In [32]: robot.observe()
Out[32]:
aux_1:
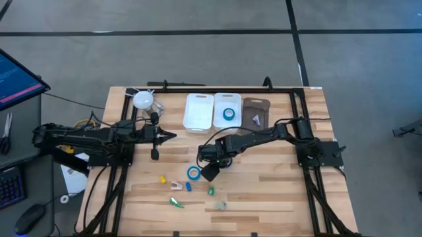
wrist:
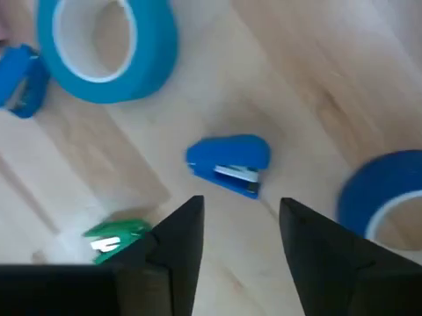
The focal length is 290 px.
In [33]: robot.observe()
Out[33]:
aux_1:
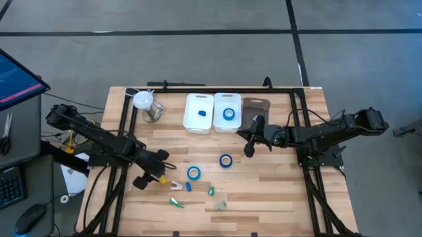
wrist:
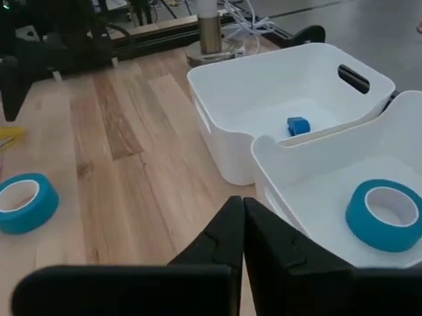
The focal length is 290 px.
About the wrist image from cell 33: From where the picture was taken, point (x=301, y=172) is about 29.0 centimetres away.
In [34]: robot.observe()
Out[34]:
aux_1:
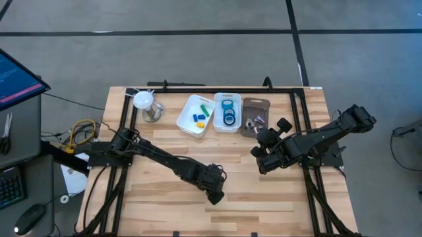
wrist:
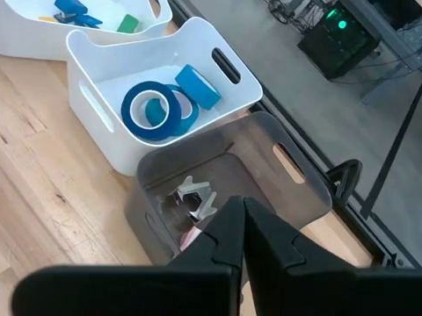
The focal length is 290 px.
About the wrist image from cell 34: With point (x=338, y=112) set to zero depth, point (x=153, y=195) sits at -211.5 centimetres.
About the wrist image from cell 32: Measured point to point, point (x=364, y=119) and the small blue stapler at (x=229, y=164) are 6.3 centimetres apart.
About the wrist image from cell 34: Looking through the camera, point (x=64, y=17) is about 35.3 centimetres away.
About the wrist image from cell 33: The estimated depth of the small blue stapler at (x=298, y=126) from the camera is 34.8 centimetres.
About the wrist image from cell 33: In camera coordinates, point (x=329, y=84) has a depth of 36.8 centimetres.
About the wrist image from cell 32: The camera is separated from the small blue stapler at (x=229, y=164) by 13.6 centimetres.
